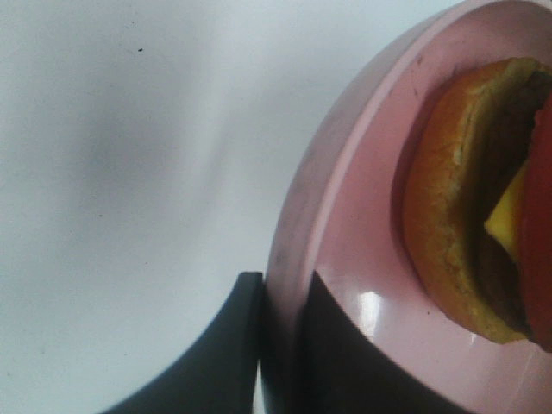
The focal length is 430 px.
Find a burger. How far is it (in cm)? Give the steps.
Position in the image: (478, 200)
Opposite edges: (476, 69), (476, 333)
Span in the image = 333 - 69 = 264 px
Physical span ≈ 8.8 cm
Distance from the camera = focal length · physical span / span in the image = 430 · 8.8 / 264 = 14.3 cm
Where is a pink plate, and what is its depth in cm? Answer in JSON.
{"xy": [338, 230], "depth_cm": 13.8}
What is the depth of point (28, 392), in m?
0.195
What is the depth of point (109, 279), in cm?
21.4
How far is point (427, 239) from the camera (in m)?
0.143
